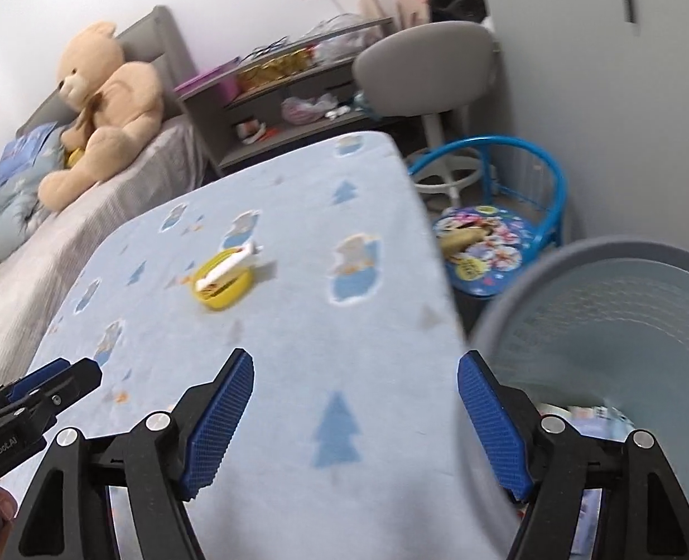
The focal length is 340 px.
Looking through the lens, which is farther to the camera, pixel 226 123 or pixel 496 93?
pixel 226 123

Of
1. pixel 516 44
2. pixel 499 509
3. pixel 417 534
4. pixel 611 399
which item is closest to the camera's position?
pixel 499 509

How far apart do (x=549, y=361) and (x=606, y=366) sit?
0.281 ft

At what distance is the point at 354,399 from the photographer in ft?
0.742

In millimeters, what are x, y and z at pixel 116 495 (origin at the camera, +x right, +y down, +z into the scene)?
(-205, 195, 210)

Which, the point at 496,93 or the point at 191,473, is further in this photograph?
the point at 496,93

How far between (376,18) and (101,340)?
1.447 meters

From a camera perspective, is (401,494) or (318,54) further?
(318,54)

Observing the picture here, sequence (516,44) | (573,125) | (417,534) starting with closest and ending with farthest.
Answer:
1. (417,534)
2. (573,125)
3. (516,44)

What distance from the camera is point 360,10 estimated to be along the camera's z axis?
1.269 meters

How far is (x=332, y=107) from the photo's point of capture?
1.153 meters

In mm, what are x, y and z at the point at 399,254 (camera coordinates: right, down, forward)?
(51, -24, 314)

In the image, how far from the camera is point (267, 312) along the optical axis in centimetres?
31.7

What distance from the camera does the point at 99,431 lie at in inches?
10.58

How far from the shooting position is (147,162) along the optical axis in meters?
1.037

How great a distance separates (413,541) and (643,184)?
523 millimetres

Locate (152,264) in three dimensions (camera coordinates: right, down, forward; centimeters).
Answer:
(-30.3, -2.2, 47.9)

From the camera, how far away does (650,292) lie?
0.208m

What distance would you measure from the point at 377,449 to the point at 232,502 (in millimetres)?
110

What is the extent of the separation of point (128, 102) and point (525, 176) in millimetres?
1551

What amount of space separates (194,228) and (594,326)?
0.549m

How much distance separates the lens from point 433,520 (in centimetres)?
15.2

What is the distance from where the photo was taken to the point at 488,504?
0.127 metres
